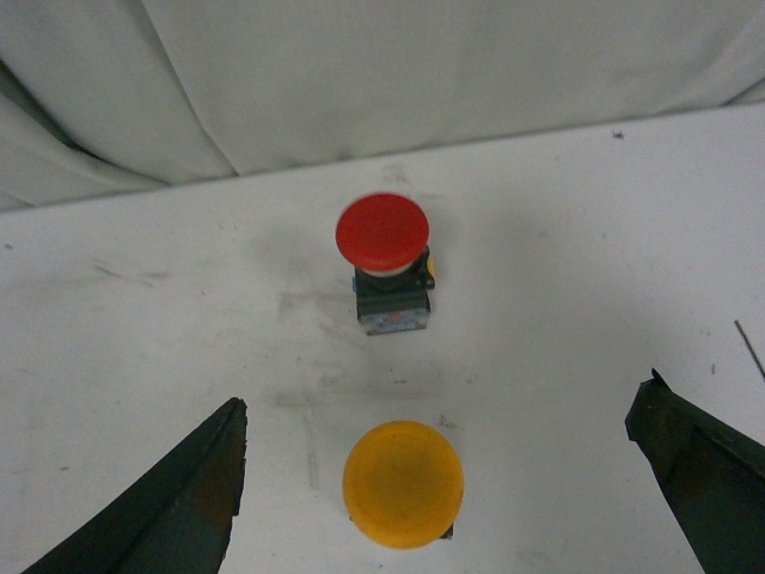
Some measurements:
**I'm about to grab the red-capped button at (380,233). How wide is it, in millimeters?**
36 mm

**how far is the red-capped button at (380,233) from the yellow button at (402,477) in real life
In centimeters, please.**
9.1 cm

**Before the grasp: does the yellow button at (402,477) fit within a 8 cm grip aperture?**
Yes

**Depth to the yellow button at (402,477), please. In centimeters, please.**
14.6 cm

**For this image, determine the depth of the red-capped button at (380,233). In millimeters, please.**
188 mm

